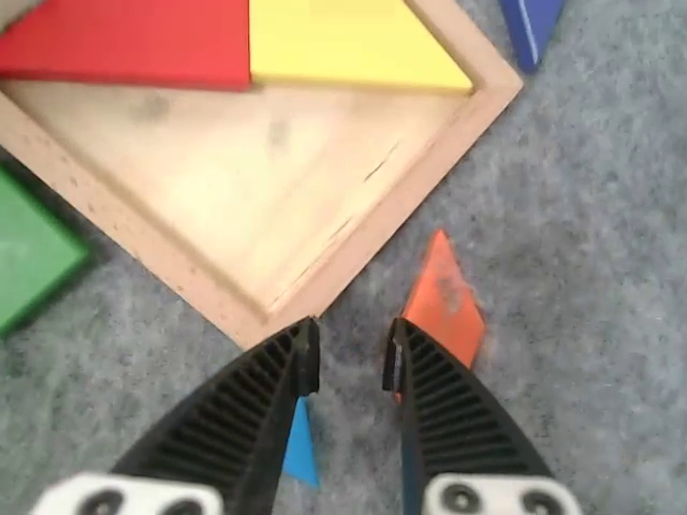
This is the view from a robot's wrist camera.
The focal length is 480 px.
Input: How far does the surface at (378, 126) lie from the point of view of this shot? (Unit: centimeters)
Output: Estimated at 15cm.
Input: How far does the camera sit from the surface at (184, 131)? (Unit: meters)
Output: Looks like 0.14m.
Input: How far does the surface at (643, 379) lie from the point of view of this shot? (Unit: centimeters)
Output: Around 18cm.
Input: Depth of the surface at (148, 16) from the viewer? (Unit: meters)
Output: The camera is 0.13m from the surface at (148, 16).
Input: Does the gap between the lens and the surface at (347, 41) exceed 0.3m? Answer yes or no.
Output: No.
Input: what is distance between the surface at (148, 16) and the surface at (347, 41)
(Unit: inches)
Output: Approximately 2in.
